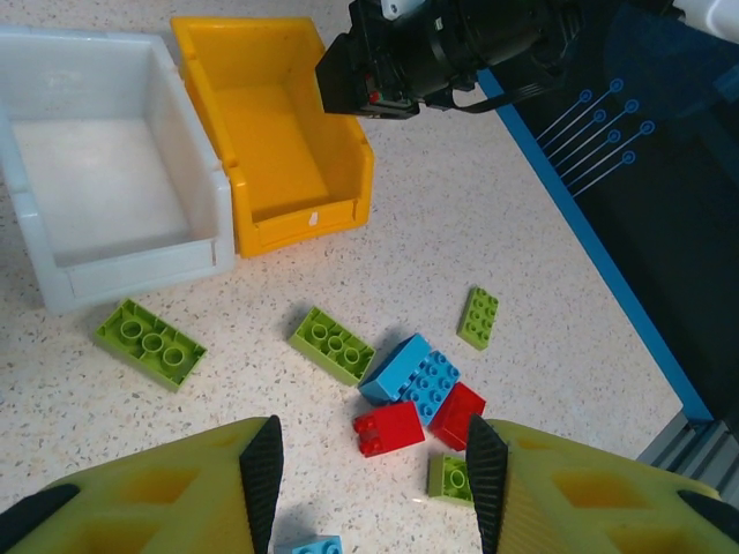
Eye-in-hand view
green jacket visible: no
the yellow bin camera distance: 17.1 in
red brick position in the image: (389,429)
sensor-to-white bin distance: 13.7 in
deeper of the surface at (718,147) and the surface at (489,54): the surface at (718,147)
